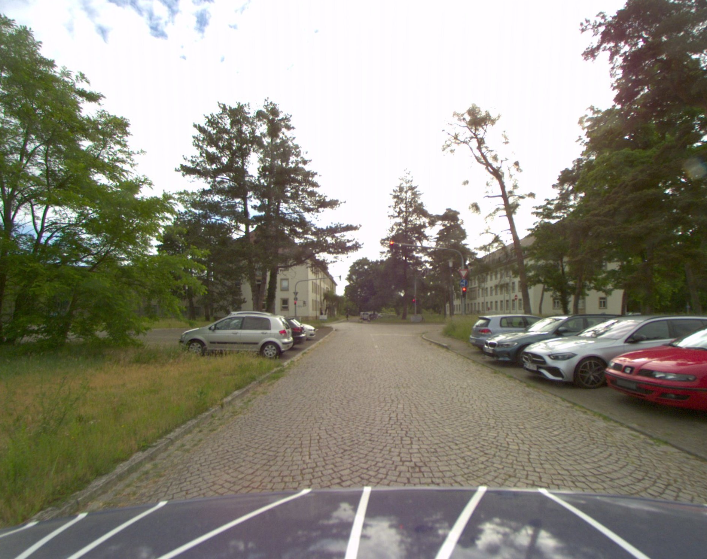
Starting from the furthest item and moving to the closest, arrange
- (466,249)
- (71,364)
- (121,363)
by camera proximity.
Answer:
1. (466,249)
2. (121,363)
3. (71,364)

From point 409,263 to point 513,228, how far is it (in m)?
24.9

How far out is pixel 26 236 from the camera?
11.4 metres

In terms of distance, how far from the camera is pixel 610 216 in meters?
12.9

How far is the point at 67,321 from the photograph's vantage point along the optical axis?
1016cm

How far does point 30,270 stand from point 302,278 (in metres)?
51.9

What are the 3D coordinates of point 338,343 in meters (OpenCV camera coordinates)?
(-0.80, 3.48, 17.99)

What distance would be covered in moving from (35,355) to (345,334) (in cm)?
1833

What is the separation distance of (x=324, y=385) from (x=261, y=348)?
4351mm

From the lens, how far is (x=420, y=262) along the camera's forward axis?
49.3 metres

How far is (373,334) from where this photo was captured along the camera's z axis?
2457 cm

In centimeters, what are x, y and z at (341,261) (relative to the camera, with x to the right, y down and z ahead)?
(-100, -152, 3149)

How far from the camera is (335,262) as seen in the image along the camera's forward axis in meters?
29.4

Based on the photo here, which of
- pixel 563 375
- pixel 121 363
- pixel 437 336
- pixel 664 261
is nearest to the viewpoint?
pixel 563 375

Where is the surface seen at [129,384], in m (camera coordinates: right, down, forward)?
(-4.97, 2.35, 7.58)

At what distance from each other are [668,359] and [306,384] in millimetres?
6981

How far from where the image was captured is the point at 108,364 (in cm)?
944

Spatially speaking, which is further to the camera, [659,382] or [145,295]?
[145,295]

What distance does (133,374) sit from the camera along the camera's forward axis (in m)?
8.71

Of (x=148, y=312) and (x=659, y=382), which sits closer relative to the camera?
(x=659, y=382)

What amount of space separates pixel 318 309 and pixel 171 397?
2534 inches

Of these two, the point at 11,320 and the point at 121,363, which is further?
the point at 11,320

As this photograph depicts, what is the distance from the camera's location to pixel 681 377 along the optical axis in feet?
14.9
